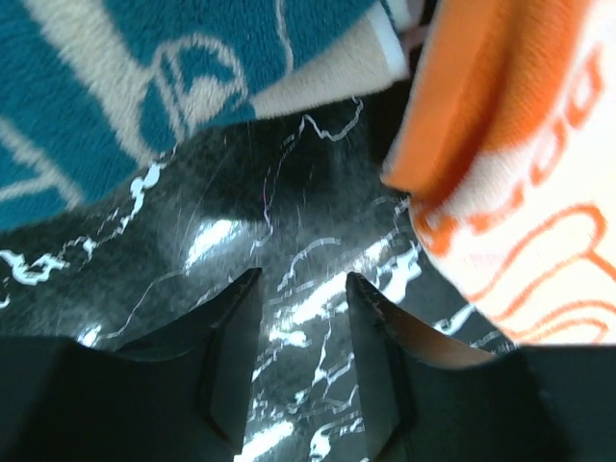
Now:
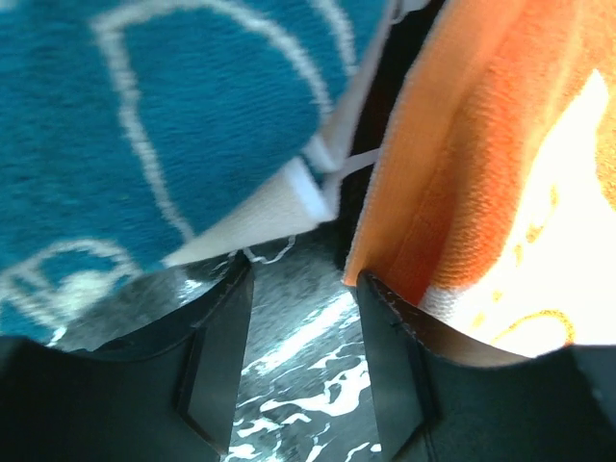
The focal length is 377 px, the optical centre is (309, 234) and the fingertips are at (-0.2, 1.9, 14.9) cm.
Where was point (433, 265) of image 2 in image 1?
[484, 128]
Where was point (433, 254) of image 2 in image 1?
[485, 115]
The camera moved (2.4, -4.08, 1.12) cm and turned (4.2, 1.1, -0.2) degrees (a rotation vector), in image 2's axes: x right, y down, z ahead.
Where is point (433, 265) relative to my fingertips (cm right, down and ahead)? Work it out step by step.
Same point in image 1: (484, 128)
Lens distortion: small
Without the rotation = (484, 128) rotated by (-4.2, -1.1, 0.2) degrees = (473, 159)
Parallax in y = 159 − 265 = -106 px
Pixels from centre = 159 − 234 = -75 px
Depth = (focal length × move down − pixels from centre × move ahead) / parallax = (377 × (-4.08) − (-75) × 1.12) / (-106) = (-1538.16 − (-84)) / (-106) = -1454.16 / (-106) = 13.7 cm
Right of the camera = (x − centre x) × depth / focal length = (433 − 309) × 13.7 / 377 = 4.5 cm
Down from the camera = (y − centre y) × depth / focal length = (265 − 234) × 13.7 / 377 = 1.1 cm
Offset = (right, down, depth) − fingertips = (4.5, 1.1, 13.7) − (-0.2, 1.9, 14.9) = (4.7, -0.8, -1.2) cm
If I closed now, would that point be between the fingertips? maybe
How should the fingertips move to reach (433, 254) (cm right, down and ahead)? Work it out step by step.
Same point in image 1: (485, 115)
Lens distortion: small
Without the rotation = (485, 115) rotated by (-4.2, -1.1, 0.2) degrees = (473, 146)
Parallax in y = 146 − 254 = -108 px
Pixels from centre = 146 − 234 = -88 px
Depth = (focal length × move down − pixels from centre × move ahead) / parallax = (377 × (-4.08) − (-88) × 1.12) / (-108) = (-1538.16 − (-98.56)) / (-108) = -1439.6 / (-108) = 13.3 cm
Right of the camera = (x − centre x) × depth / focal length = (433 − 309) × 13.3 / 377 = 4.4 cm
Down from the camera = (y − centre y) × depth / focal length = (254 − 234) × 13.3 / 377 = 0.7 cm
Offset = (right, down, depth) − fingertips = (4.4, 0.7, 13.3) − (-0.2, 1.9, 14.9) = (4.6, -1.2, -1.6) cm
If I closed now, would that point be between the fingertips? no
